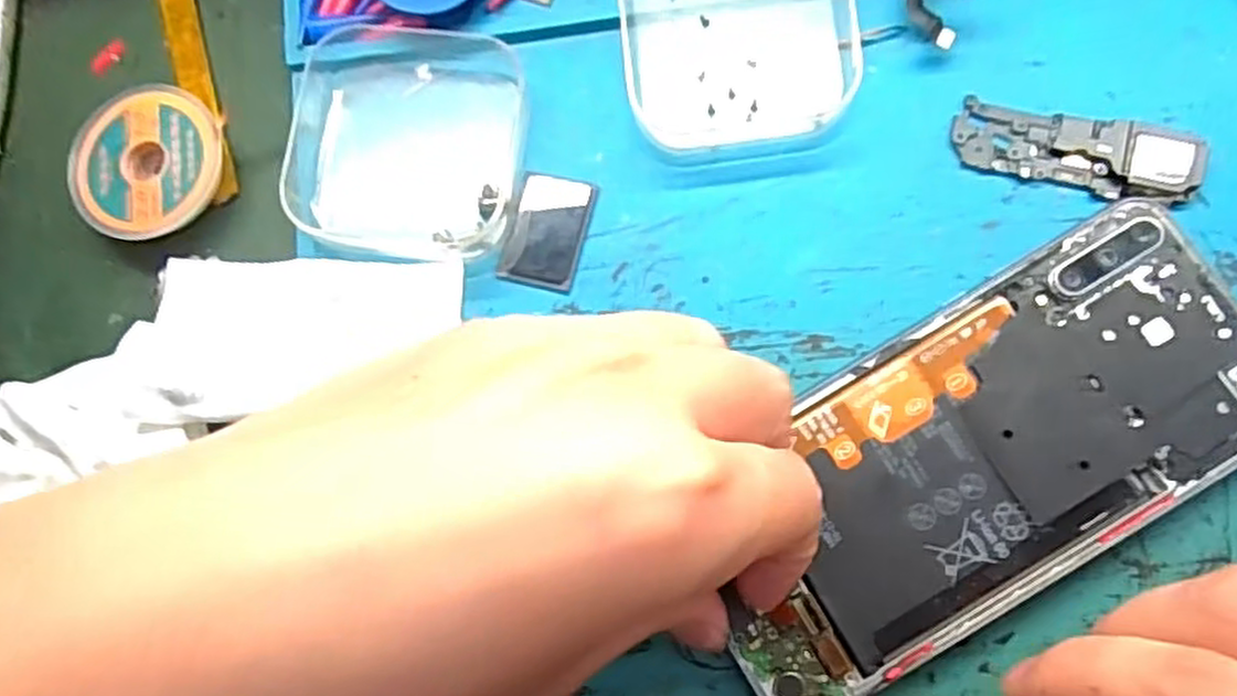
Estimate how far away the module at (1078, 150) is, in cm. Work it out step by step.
Edge pixels: (949, 132), (1203, 174)
Real span ≈ 6.9 cm
Span in pixels = √((1203 − 949)² + (174 − 132)²) = 257 px
Focal length ≈ 790 px
Distance from the camera = focal length × real span / span in pixels = 790 × 6.9 / 257 = 21.2 cm
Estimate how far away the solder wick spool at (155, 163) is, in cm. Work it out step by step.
Edge pixels: (145, 86), (145, 242)
Real span ≈ 4.5 cm
Span in pixels = 242 − 86 = 156 px
Distance from the camera = focal length × real span / span in pixels = 790 × 4.5 / 156 = 22.8 cm
